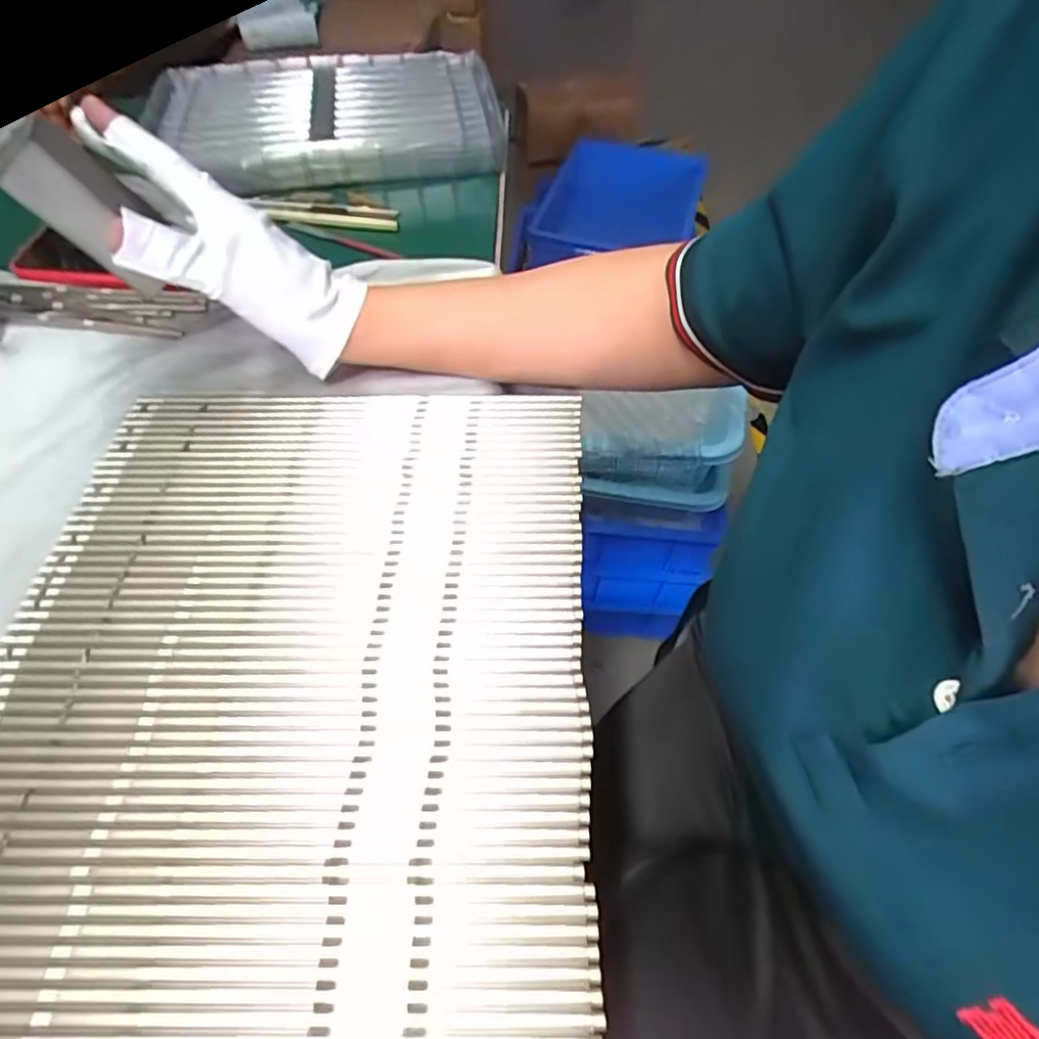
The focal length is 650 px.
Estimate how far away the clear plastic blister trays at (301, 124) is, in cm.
55.7
